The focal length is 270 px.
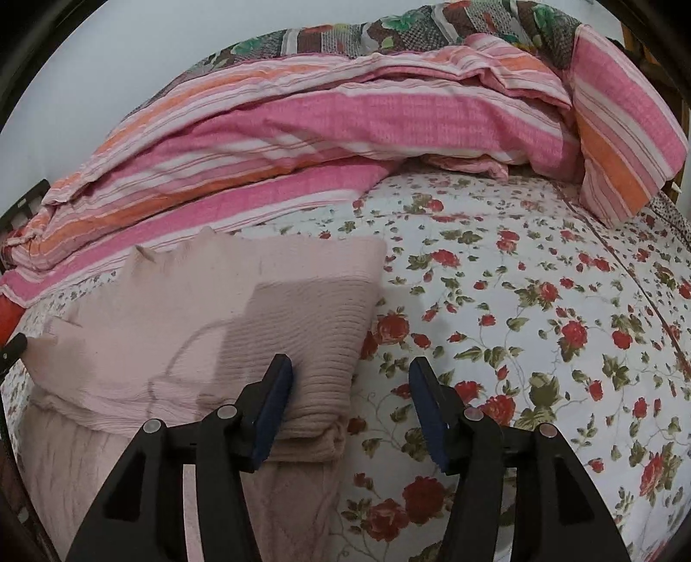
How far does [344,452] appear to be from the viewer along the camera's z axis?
0.096 m

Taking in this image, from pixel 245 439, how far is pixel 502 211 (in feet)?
0.934

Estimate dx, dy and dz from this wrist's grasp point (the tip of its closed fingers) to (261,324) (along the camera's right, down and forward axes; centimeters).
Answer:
(-5.0, -2.0, 1.0)

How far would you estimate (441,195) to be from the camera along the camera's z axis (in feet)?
0.893

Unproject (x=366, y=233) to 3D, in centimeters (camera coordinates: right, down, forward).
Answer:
(1.4, -5.3, 22.9)

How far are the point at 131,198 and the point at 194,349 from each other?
0.366 metres

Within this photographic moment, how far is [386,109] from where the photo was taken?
0.827 ft

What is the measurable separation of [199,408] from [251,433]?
0.056m

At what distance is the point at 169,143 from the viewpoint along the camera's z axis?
10.49 inches

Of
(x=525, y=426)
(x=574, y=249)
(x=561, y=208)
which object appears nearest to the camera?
(x=525, y=426)

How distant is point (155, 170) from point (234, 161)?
0.450 feet

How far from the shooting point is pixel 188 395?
0.356 ft

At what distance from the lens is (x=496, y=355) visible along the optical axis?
119mm

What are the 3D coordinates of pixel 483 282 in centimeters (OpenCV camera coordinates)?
(8.8, -0.8, 16.3)

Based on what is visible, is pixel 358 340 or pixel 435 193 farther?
pixel 435 193

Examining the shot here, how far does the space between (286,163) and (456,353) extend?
30.0 centimetres

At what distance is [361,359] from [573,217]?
297 mm

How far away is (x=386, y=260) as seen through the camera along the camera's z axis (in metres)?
0.196

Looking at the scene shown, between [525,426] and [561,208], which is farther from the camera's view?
[561,208]

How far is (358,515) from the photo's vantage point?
0.243 ft

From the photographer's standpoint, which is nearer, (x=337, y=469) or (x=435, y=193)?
(x=337, y=469)

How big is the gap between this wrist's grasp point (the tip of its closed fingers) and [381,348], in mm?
18

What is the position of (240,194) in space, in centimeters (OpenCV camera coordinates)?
(-14.8, -13.4, 31.7)

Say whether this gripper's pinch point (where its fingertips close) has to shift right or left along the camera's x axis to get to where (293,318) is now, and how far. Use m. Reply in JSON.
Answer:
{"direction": "left", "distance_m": 0.031}

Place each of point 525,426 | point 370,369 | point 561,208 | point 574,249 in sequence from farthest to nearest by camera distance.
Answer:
1. point 561,208
2. point 574,249
3. point 370,369
4. point 525,426

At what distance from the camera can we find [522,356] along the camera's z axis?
0.115m

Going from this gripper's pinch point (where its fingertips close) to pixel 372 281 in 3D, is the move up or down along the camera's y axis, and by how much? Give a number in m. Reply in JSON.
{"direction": "up", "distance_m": 0.044}
